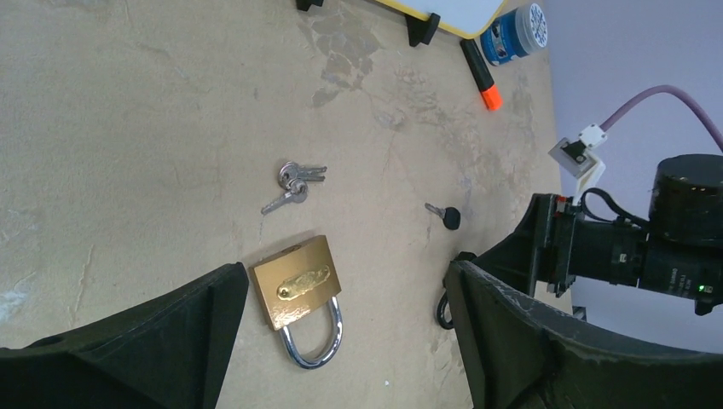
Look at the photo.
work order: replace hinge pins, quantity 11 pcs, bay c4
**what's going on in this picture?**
a camera looks down past two dark gripper fingers at a worn beige surface with a few small objects scattered on it, and another robot arm reaches in from the right.

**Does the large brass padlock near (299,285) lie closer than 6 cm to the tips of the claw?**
No.

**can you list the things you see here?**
there's a padlock, a few silver keys, a black-headed key, a marker with an orange end, a blue container with a white lid, part of a yellow-edged board, a robot arm and dark gripper fingers.

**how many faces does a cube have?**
six faces

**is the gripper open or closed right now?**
it's open, with a wide gap between its two fingers.

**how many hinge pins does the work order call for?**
it calls for 11 pcs.

